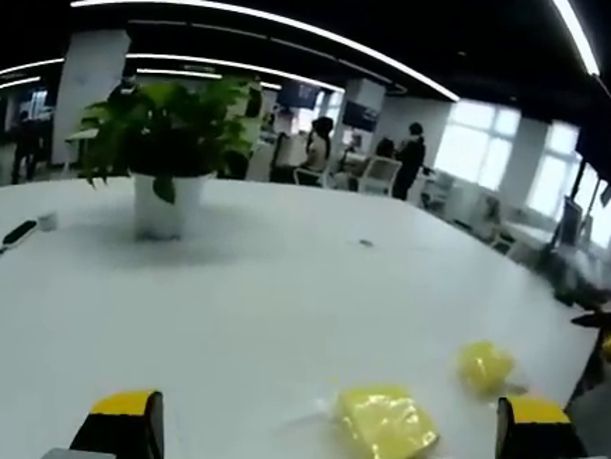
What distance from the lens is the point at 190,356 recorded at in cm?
29.0

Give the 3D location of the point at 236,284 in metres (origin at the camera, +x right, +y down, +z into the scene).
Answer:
(-0.108, 0.085, 0.449)

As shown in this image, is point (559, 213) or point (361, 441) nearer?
point (361, 441)

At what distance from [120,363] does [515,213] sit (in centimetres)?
518.3

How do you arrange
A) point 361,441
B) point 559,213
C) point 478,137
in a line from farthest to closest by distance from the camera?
1. point 478,137
2. point 559,213
3. point 361,441

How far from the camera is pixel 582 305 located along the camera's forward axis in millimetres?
678

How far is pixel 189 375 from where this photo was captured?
26.4 cm

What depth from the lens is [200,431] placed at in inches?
8.07

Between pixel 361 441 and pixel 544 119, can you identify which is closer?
pixel 361 441

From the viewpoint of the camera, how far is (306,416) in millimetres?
247

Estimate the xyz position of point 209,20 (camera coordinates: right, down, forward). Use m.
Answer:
(-1.668, -3.509, 3.839)

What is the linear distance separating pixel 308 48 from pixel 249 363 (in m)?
5.84

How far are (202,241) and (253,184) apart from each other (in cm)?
58.2

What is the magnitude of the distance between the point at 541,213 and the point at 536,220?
153 millimetres

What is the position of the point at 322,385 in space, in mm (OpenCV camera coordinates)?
(16, 169, 291)

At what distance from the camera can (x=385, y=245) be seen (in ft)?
2.53

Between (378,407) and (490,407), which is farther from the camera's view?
(490,407)

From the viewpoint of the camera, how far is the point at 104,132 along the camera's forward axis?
0.40 m

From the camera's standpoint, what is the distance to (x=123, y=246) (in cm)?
47.6

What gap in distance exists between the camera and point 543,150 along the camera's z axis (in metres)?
3.56

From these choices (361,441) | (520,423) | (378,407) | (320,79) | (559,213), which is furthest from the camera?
(320,79)

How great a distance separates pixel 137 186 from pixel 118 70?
5.68m

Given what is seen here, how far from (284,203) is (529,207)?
15.073 feet
